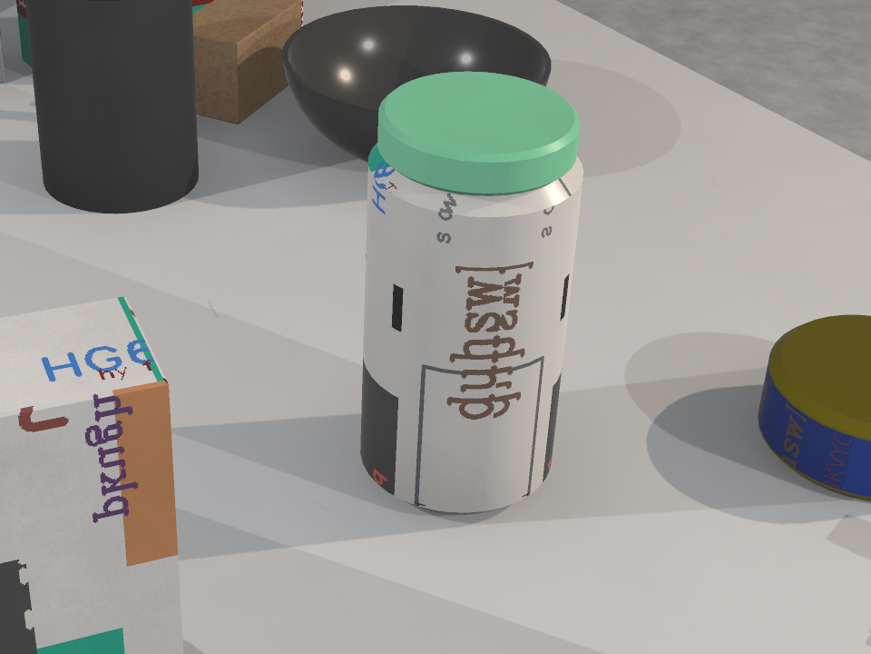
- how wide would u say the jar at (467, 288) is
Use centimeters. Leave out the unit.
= 7.0
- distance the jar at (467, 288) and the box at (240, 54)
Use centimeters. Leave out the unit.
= 34.7
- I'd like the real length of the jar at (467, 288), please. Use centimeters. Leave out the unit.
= 15.8
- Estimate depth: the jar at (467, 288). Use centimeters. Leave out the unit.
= 51.1
